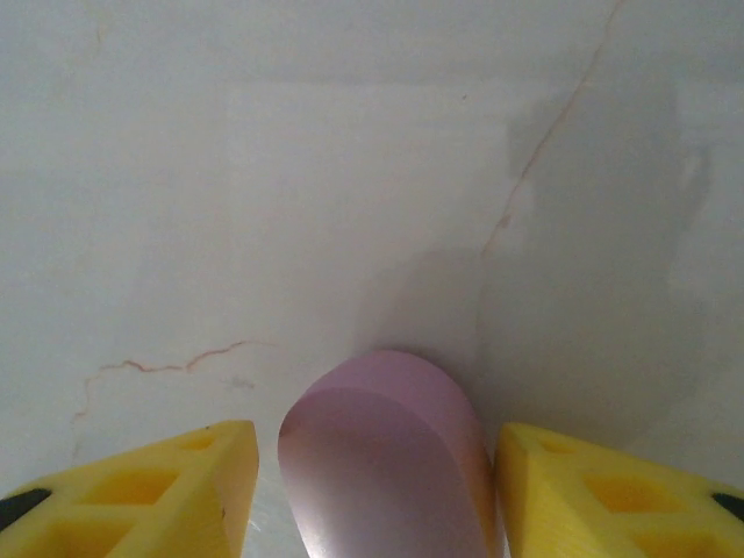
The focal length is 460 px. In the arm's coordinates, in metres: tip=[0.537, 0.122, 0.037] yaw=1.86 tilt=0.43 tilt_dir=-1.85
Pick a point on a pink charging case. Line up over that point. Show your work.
Pink charging case: at (391, 455)
Where the gripper would land: (376, 442)
Offset right in the image ≈ 0.007 m
Offset up in the image ≈ 0.004 m
Image right, in the arm's axes = (cos(yaw), sin(yaw)) = (cos(1.86), sin(1.86)) = (-0.285, 0.958)
Image up, in the arm's axes = (-sin(yaw), cos(yaw)) = (-0.958, -0.285)
Move = offset right × image right + offset up × image up = 0.007 × (-0.285, 0.958) + 0.004 × (-0.958, -0.285) = (-0.006, 0.006) m
Target = tip + move = (0.537, 0.122) + (-0.006, 0.006) = (0.531, 0.128) m
Distance to move = √((-0.006)² + 0.006²) = 0.008 m
Lined up before the move (within 0.02 m)? 0.008 < 0.02, so yes
